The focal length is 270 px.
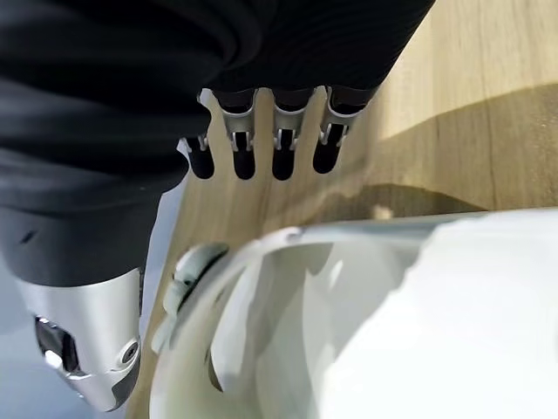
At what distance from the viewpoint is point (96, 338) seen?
72 millimetres

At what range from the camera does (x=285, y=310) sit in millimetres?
179

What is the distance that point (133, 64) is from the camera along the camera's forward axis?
0.147ft

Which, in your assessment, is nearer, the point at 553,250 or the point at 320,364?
the point at 553,250

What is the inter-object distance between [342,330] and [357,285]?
0.029m

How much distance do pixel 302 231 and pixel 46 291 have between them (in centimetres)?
8.5

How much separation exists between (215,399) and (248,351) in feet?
0.104

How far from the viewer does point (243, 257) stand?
0.118 m

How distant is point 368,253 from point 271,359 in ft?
0.298

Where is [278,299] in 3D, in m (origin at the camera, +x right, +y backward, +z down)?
(0.008, -0.178, 0.050)

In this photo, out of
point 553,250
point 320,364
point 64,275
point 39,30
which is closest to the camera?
point 39,30

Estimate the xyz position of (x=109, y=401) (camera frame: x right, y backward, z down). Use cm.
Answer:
(-4.9, -8.7, 5.6)

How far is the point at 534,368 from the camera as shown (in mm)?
117

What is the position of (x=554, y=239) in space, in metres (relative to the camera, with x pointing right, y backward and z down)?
(0.128, -0.120, 0.007)

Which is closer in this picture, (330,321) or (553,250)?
(553,250)

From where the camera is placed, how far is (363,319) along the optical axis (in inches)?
6.37

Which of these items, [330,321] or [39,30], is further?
[330,321]

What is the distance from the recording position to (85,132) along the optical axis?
4.6cm

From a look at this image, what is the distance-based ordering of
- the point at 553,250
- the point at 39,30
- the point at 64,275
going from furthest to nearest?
the point at 553,250 → the point at 64,275 → the point at 39,30

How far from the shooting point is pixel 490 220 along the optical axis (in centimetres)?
10.4

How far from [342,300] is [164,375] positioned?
105 millimetres

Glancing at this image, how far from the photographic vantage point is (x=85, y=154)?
49mm
